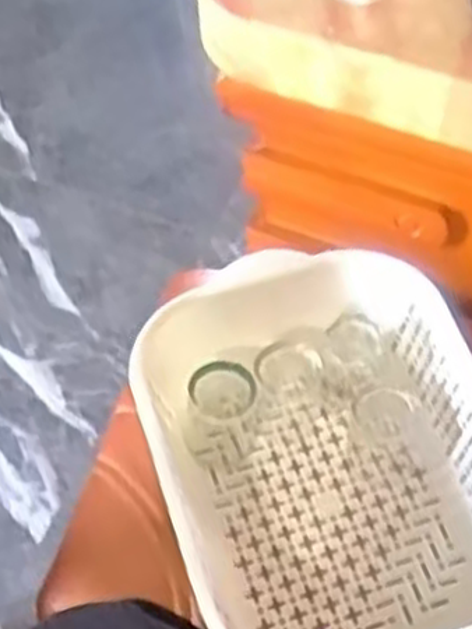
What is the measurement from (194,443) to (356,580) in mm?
155

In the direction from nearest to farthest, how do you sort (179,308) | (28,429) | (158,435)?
1. (158,435)
2. (179,308)
3. (28,429)

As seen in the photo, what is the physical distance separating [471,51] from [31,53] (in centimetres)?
99.3

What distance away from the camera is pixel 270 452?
2.388ft

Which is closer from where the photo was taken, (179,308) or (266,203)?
(179,308)

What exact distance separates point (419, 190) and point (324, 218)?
0.333 feet

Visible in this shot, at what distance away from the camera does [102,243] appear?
130.1 cm

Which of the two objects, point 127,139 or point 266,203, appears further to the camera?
point 127,139

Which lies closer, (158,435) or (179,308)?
(158,435)

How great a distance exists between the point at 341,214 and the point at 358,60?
192 mm

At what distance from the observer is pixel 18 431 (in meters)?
1.14

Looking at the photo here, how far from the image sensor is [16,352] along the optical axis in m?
1.20

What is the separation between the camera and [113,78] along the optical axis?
4.893 feet

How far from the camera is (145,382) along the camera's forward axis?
2.183ft

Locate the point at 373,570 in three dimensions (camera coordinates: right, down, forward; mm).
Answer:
(95, 177, 670)

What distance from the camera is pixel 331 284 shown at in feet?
2.34

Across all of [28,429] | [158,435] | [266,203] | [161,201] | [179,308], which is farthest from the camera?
[161,201]

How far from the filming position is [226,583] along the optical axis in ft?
2.21

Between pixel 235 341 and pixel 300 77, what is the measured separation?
18.8cm

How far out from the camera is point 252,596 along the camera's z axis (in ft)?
2.19

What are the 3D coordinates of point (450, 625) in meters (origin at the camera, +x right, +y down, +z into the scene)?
(0.144, 0.209, 0.649)

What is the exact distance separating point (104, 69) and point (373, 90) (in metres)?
0.90

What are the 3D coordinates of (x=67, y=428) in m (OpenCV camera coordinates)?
(-0.193, 0.131, 1.148)
